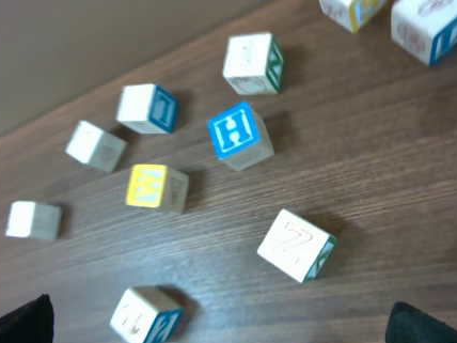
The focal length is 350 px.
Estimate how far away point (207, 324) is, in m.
0.233
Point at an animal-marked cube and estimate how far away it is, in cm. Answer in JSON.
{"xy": [148, 313], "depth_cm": 22.0}
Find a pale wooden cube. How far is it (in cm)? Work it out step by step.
Location: (34, 217)
Opposite edges: (32, 237), (35, 202)
Apparent size = sqrt((35 - 32)^2 + (237 - 202)^2) = 35 px
True size ≈ 3.0 cm
Depth = focal length * true size / apparent size = 350 * 3.0 / 35 = 30.0 cm
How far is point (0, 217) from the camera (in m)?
0.362
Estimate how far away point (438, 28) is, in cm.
17.9
